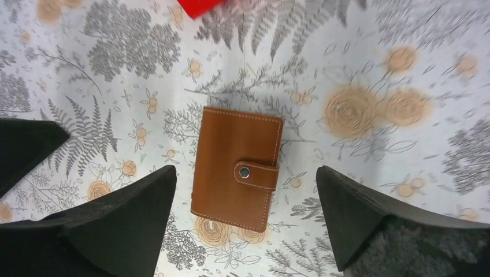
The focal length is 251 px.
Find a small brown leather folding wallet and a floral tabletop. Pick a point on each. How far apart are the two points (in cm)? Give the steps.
Small brown leather folding wallet: pixel (231, 167), depth ≈ 22.6 cm
Floral tabletop: pixel (370, 52), depth ≈ 20.5 cm
Gap in the image plane ≈ 15.1 cm
Depth gap = 22.6 - 20.5 = 2.1 cm
Total distance = √(gap in the image plane² + depth gap²) = √(15.1² + 2.1²) = 15.2 cm
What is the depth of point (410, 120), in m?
0.200
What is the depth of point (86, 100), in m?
0.292
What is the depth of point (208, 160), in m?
0.232
